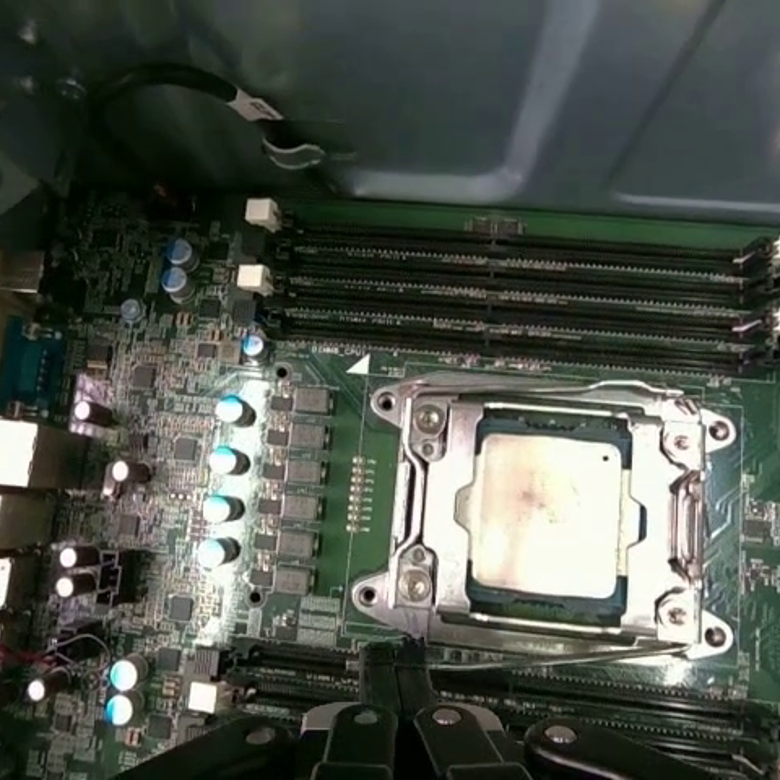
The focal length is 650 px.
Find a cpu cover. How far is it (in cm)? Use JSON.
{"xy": [688, 527], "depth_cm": 17.2}
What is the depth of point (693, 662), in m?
0.172
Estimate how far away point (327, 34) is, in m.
0.139
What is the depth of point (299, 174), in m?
0.196
